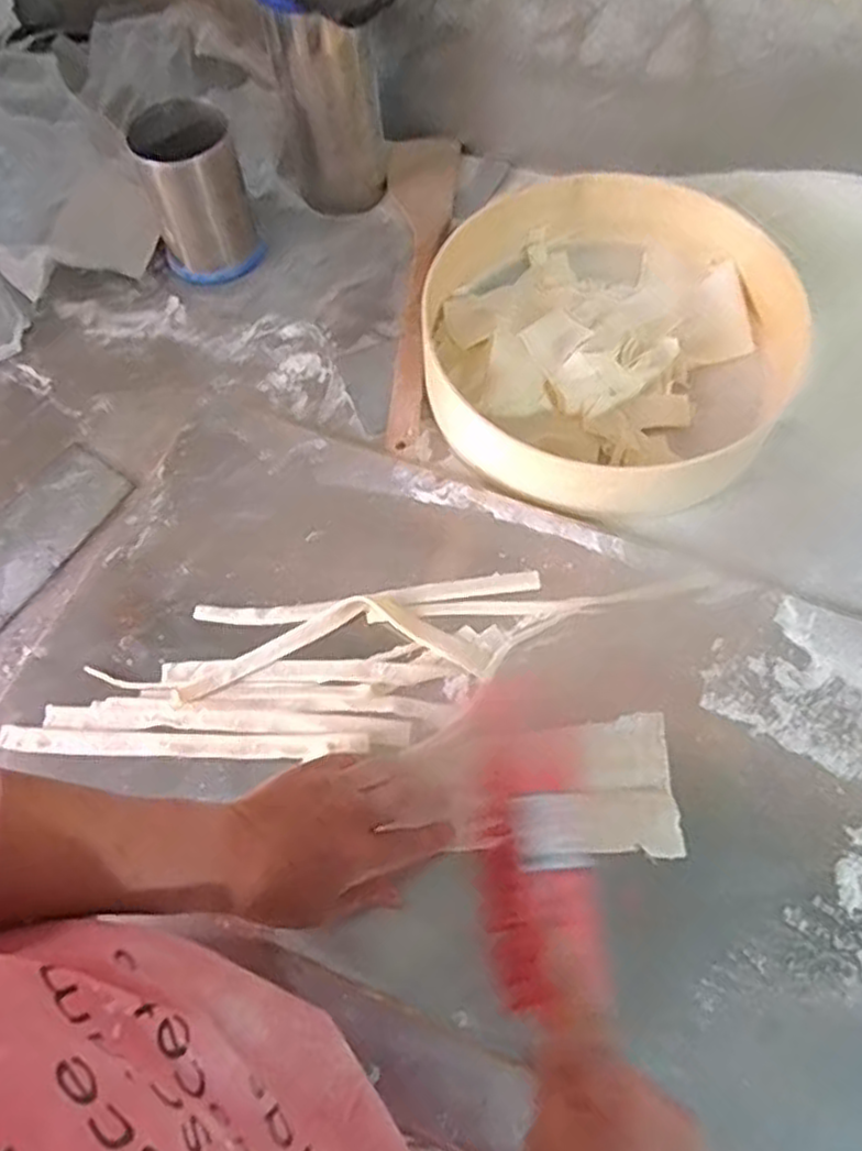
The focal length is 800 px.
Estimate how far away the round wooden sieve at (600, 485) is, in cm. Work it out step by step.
Edges: (422, 338), (813, 338)
Actual span ≈ 31.5 cm
Span in the image = 813 − 422 = 391 px
Distance from the camera = focal length × actual span / span in the image = 800 × 31.5 / 391 = 64.5 cm
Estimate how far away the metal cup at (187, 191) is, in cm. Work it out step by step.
Edges: (167, 100), (228, 282)
Actual span ≈ 16.7 cm
Span in the image = √((228 − 167)² + (282 − 100)²) = 192 px
Distance from the camera = focal length × actual span / span in the image = 800 × 16.7 / 192 = 69.6 cm
